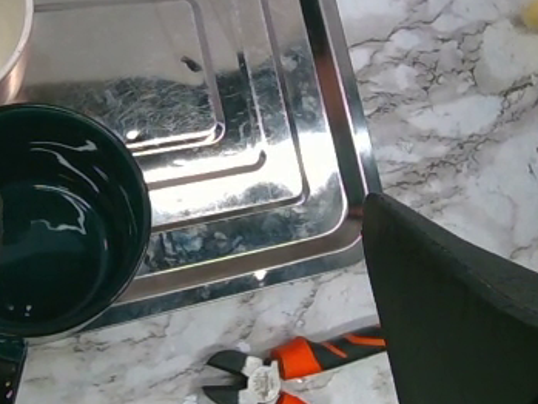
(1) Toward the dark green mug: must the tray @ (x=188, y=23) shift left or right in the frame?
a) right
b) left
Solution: b) left
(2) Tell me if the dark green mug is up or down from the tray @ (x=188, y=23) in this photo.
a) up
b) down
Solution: b) down
